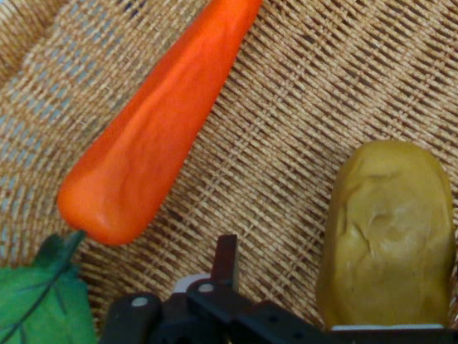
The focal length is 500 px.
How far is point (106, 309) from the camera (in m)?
0.248
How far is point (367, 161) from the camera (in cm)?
20.4
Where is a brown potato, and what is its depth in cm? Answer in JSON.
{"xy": [390, 233], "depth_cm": 19.1}
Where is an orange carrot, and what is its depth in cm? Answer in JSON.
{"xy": [158, 125], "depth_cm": 23.1}
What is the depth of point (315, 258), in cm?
24.8
